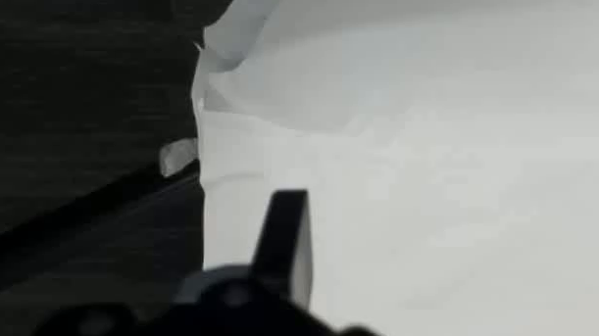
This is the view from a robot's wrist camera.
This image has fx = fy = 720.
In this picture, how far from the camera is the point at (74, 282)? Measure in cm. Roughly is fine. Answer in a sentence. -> The distance between the lens and the point at (74, 282) is 127cm.
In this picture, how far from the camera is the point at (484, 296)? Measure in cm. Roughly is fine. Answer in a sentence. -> The distance between the lens and the point at (484, 296) is 33cm.
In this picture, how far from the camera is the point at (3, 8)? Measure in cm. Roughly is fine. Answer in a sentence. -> The distance between the lens and the point at (3, 8) is 116cm.
